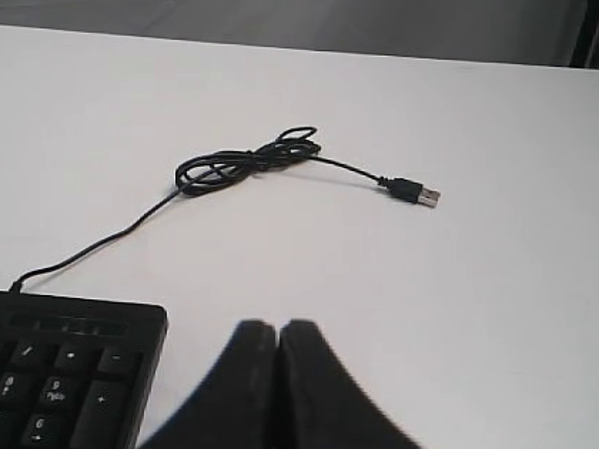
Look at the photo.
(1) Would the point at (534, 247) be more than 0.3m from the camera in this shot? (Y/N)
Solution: Y
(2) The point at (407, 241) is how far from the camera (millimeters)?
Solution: Close to 436mm.
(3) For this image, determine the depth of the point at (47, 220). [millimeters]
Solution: It's about 424mm away.
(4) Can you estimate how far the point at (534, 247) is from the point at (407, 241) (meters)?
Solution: 0.078m or so.
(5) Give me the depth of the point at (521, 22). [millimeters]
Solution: Approximately 1173mm.
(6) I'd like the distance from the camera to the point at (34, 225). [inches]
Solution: Its depth is about 16.5in.
